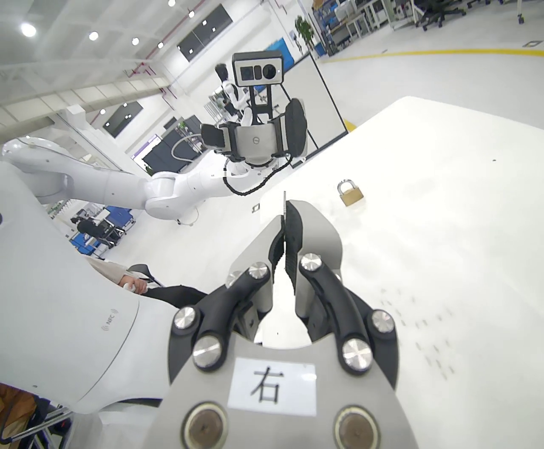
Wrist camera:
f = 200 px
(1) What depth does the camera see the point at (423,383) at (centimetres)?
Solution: 20.9 cm or so.
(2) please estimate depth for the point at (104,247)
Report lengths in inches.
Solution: About 183.9 in from the camera.
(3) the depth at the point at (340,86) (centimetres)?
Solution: About 379.7 cm.
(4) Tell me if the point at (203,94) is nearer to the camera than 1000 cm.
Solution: yep
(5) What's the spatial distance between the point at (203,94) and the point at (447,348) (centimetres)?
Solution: The distance is about 724.0 cm.
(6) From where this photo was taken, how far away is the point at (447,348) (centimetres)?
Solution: 21.6 cm or so.
